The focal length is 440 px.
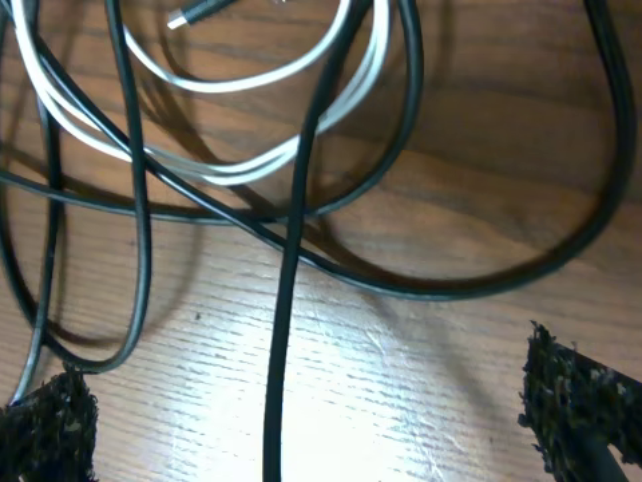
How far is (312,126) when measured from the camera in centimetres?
14.7

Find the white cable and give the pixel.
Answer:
(209, 86)

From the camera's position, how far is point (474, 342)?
0.15 metres

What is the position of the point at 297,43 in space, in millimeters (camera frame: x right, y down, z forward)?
(-8, -69, 150)

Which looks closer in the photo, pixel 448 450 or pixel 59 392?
pixel 59 392

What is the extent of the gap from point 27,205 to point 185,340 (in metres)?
0.09

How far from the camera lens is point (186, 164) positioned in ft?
0.52

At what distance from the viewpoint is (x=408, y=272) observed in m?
0.15

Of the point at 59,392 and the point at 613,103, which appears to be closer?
the point at 59,392

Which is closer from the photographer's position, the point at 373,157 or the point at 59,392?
the point at 59,392

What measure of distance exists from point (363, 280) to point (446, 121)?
0.195ft

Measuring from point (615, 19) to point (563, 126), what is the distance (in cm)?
3.3

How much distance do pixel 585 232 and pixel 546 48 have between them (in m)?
0.06

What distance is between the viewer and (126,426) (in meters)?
0.18

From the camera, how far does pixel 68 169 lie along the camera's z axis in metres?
0.17

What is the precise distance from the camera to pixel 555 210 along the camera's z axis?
0.463ft

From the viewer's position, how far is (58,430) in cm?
8.2

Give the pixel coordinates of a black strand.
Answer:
(276, 362)

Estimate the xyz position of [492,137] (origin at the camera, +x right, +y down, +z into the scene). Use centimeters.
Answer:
(5.5, -3.3, 14.2)
